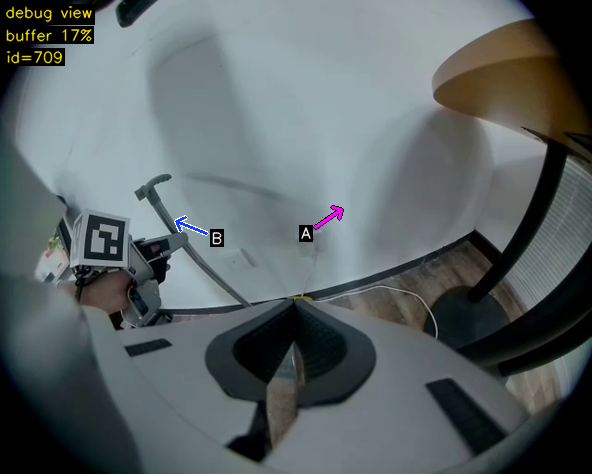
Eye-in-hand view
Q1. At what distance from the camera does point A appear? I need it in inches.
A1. About 15.2 inches

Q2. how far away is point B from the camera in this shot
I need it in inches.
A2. About 13.2 inches

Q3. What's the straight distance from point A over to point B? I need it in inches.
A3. About 19.2 inches

